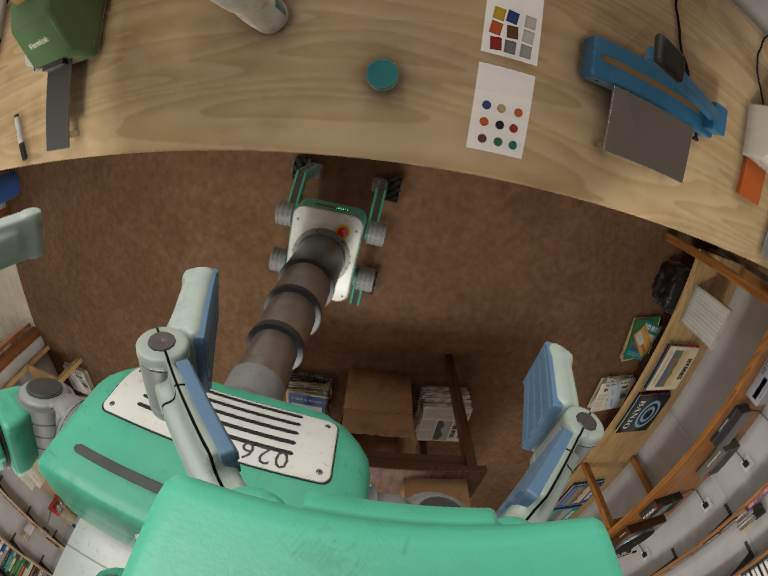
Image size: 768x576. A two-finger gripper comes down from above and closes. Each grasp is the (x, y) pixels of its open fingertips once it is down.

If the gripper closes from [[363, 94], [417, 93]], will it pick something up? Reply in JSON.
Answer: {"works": false, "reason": "slips"}

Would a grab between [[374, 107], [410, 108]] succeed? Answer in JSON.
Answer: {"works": false, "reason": "misses"}

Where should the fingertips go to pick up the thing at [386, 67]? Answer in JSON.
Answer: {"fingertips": [[360, 79], [404, 74]]}

